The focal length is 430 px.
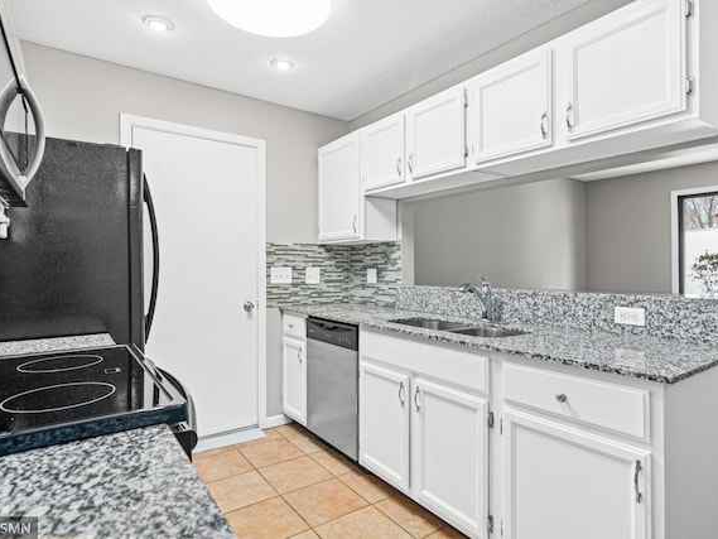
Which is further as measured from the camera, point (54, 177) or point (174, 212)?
point (174, 212)

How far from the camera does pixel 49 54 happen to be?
7.96 feet

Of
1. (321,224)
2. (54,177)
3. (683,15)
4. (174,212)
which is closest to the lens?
(683,15)

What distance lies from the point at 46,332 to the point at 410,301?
2.01 meters

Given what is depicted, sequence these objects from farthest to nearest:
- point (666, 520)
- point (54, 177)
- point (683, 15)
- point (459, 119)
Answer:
1. point (459, 119)
2. point (54, 177)
3. point (683, 15)
4. point (666, 520)

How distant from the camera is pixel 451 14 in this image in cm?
211

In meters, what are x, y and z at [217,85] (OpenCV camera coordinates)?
(-0.96, -1.25, 2.94)

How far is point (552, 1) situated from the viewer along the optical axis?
200cm

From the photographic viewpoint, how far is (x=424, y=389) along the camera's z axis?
1997 mm

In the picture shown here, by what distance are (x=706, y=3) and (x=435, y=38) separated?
1.20 meters

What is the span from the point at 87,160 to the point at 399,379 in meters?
1.71

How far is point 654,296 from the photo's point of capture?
1.79 m

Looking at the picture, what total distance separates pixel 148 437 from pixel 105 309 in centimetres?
128

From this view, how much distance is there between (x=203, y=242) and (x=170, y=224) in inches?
9.3

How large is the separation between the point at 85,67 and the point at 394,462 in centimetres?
280

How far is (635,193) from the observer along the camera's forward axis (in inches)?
102

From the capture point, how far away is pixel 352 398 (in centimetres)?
249

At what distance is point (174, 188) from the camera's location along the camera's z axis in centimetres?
283

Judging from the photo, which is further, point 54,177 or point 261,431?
point 261,431

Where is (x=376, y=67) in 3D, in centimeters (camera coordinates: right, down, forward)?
(11, -123, 266)

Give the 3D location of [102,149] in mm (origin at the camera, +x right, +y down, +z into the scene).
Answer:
(-1113, -521, 1888)

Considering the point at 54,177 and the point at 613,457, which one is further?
the point at 54,177

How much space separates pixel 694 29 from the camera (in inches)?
56.2
